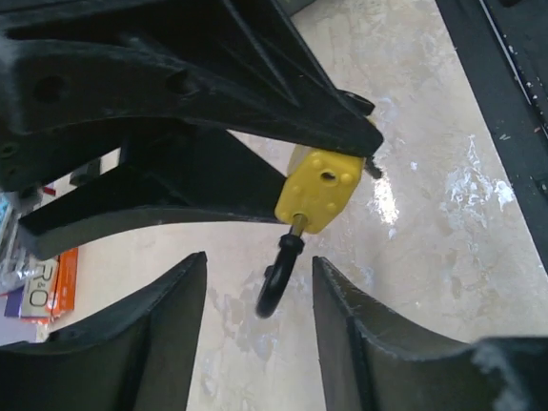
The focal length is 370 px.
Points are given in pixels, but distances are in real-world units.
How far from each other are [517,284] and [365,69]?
0.27m

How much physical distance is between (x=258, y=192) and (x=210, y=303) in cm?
30.4

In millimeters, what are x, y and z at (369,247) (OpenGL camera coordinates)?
(93, -41, -363)

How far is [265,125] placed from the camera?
0.12 m

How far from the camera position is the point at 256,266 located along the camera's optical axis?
1.391 feet

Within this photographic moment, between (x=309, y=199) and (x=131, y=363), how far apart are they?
0.10 m

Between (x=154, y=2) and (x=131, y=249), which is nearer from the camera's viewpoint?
(x=154, y=2)

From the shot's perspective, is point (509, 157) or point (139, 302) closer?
point (139, 302)

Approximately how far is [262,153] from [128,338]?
0.40 meters

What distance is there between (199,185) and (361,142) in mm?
72

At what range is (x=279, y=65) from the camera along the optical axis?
140 millimetres

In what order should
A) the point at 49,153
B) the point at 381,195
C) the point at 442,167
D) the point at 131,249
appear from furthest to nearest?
the point at 131,249 > the point at 381,195 > the point at 442,167 > the point at 49,153

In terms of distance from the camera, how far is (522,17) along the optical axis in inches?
13.48

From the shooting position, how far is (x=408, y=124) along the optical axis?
37.7cm

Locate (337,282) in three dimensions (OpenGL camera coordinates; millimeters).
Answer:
(19, -23, -112)

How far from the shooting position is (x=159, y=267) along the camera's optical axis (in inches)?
19.81

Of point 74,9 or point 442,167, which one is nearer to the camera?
point 74,9

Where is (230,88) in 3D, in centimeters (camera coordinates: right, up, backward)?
(-1.3, 3.5, -11.3)

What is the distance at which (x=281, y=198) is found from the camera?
16.0 centimetres

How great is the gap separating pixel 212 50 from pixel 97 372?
0.349ft

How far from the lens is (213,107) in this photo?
0.375 feet

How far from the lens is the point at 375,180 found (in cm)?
37.8

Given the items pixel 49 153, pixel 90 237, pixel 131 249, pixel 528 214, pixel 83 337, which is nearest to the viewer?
pixel 83 337
